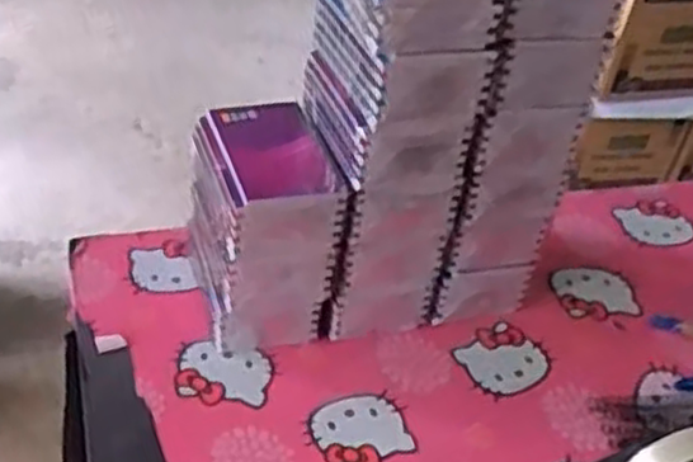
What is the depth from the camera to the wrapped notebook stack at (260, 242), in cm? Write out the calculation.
Opposite edges: (268, 103), (268, 351)
Real size parallel to the image plane ≈ 21.0 cm
Size in pixels = 351 - 103 = 248 px
Focal length ≈ 920 px
Distance = focal length · real size / size in pixels = 920 · 21.0 / 248 = 77.9 cm
